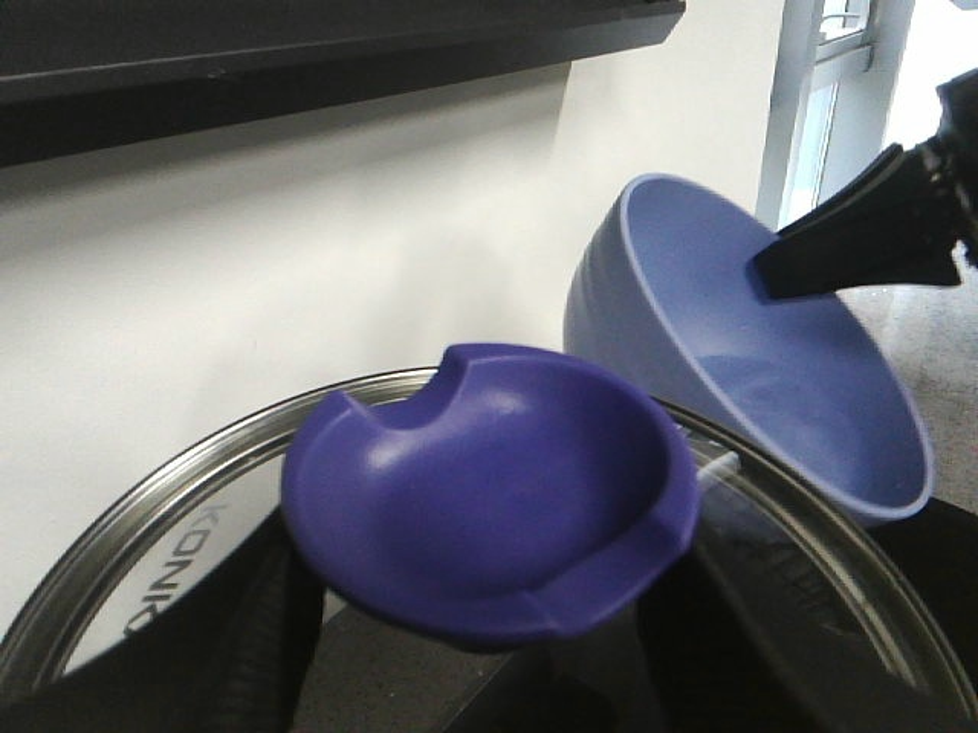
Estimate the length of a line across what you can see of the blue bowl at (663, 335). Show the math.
Actual size ~ 15.8 cm
Edges: (590, 243), (928, 440)
Size in the image = sqrt((928 - 590)**2 + (440 - 243)**2) = 391 px
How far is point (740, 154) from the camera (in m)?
0.76
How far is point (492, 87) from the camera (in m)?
0.43
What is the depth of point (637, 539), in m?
0.10
